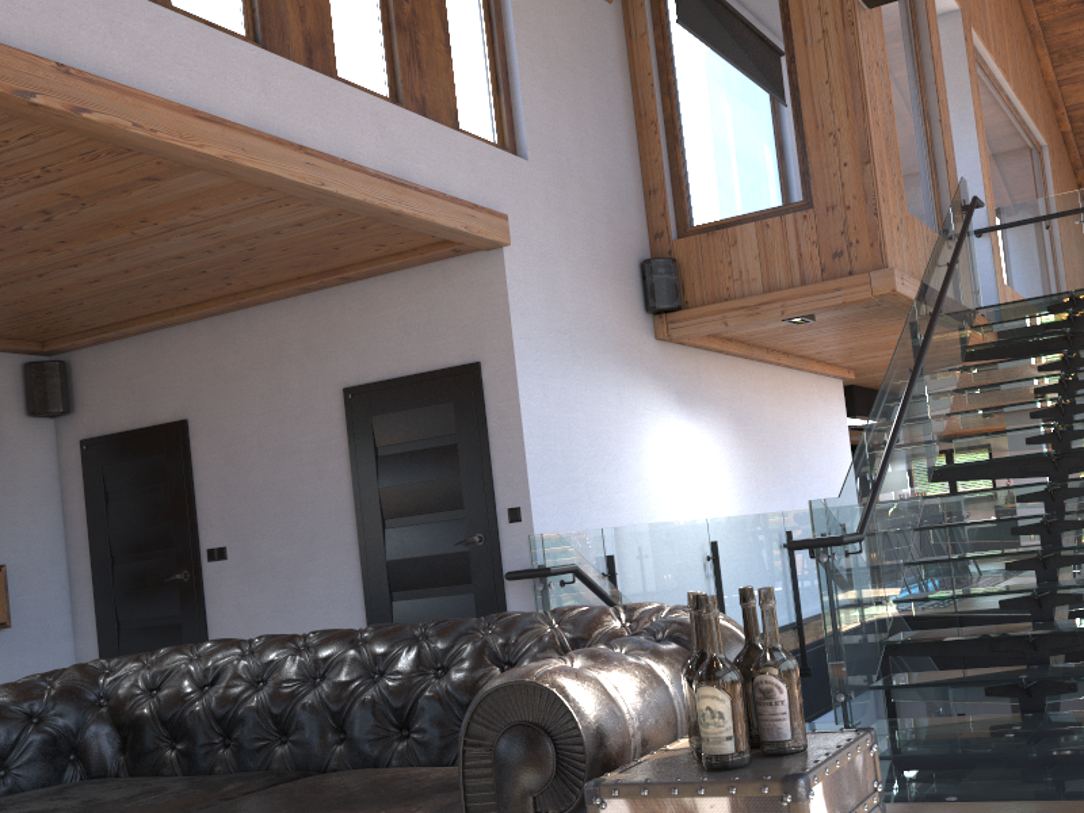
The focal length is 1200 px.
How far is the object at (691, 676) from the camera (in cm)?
211.7
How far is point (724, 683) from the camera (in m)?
1.977
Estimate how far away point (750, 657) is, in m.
2.127
